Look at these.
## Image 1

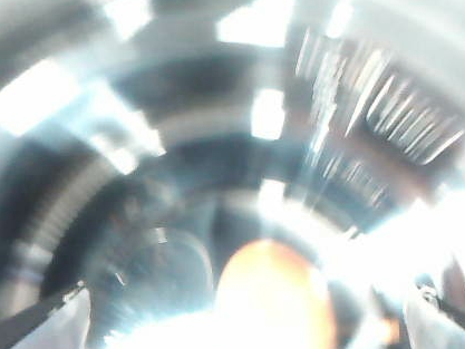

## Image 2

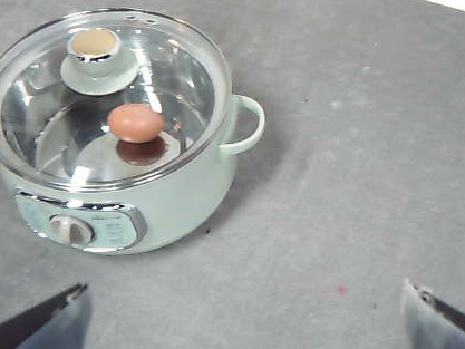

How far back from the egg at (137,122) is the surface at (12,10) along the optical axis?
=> By about 27.4 cm.
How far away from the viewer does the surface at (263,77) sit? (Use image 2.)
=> Depth: 69.7 cm.
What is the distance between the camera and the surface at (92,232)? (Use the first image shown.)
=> 23.4 cm.
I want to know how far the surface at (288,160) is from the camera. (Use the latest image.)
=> Approximately 61.5 cm.
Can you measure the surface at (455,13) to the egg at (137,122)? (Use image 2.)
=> I'd say 54.9 cm.
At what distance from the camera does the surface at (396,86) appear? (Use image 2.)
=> Estimated at 68.5 cm.
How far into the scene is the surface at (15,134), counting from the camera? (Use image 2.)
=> Its depth is about 50.9 cm.
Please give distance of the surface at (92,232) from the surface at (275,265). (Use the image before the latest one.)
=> Around 8.7 cm, point to point.
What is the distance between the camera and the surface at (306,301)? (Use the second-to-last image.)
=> I'd estimate 23.5 cm.
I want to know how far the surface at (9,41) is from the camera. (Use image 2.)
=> The depth is 73.7 cm.
